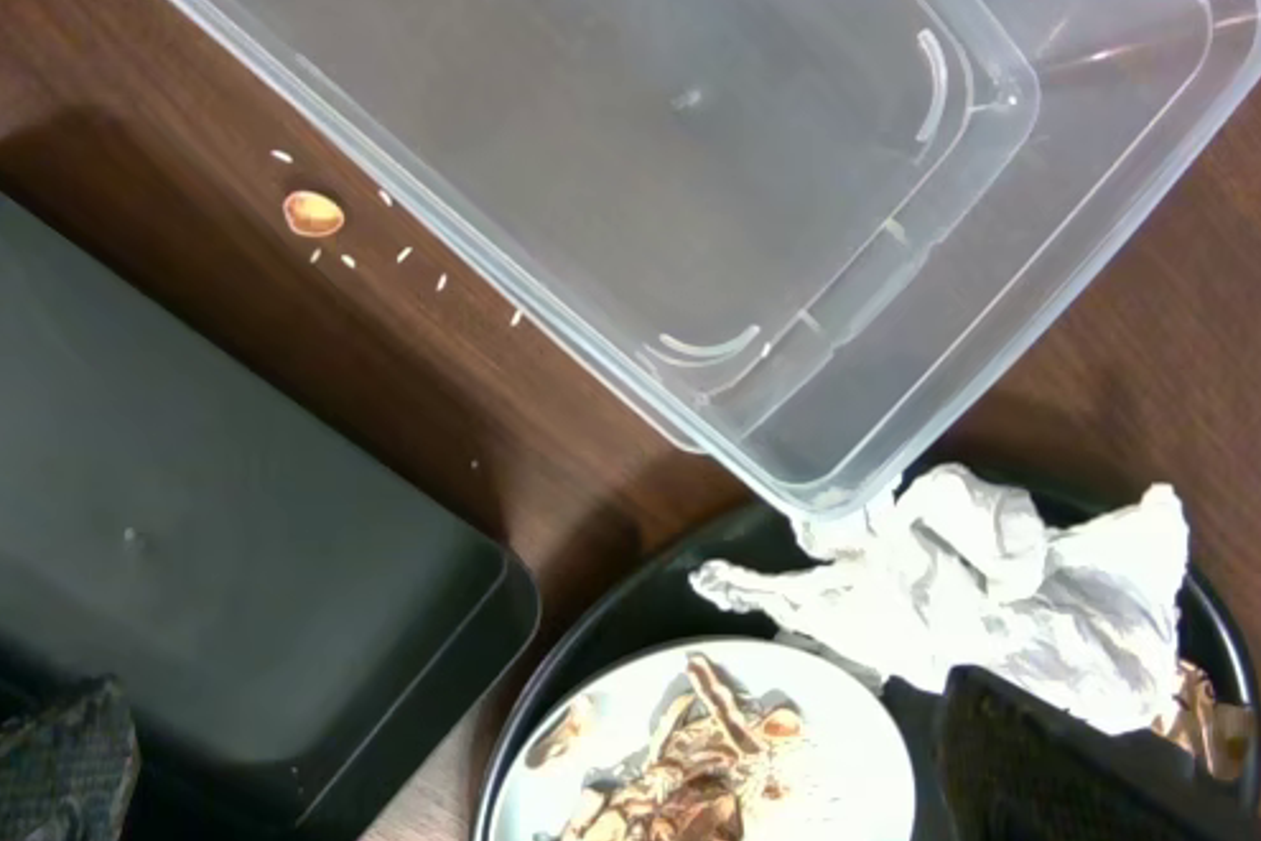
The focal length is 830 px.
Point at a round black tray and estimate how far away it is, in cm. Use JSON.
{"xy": [650, 612], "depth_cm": 34.3}
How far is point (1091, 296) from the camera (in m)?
0.335
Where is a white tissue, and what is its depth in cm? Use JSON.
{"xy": [951, 587], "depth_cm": 31.6}
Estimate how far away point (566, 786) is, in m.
0.353
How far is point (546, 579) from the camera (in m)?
0.342
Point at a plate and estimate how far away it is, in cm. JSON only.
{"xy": [859, 829], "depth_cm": 37.6}
